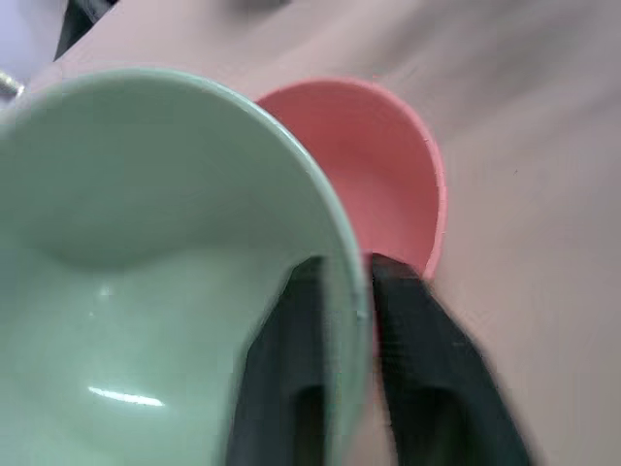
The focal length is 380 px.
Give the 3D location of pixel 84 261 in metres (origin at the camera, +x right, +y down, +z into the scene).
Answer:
(-0.081, 0.010, 0.137)

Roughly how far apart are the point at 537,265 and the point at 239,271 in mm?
143

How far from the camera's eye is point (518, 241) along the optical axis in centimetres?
18.8

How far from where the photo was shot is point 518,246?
18.8 cm

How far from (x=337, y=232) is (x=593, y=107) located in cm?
19.2

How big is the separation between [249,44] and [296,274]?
325 mm

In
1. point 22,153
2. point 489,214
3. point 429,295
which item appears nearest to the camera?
point 429,295

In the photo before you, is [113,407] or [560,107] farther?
[560,107]

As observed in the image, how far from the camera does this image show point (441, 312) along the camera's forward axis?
70mm

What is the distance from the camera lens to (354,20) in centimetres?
29.3

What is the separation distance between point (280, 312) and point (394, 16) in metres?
0.278

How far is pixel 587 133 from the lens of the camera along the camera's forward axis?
0.193m

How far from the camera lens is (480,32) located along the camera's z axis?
24.1 cm

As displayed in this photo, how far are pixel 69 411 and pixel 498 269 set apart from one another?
19.0cm

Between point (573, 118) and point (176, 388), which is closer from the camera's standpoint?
point (176, 388)

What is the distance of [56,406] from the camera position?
0.430 feet

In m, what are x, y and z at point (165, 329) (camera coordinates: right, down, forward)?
(-0.051, 0.033, 0.134)

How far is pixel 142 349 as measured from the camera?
0.442 ft

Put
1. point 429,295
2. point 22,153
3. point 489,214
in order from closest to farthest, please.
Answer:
point 429,295, point 22,153, point 489,214

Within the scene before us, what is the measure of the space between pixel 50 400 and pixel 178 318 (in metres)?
0.052

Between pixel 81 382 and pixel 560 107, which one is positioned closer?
pixel 81 382

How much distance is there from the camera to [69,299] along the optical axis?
0.136 meters

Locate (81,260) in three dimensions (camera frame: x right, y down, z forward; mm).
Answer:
(-83, 9, 136)
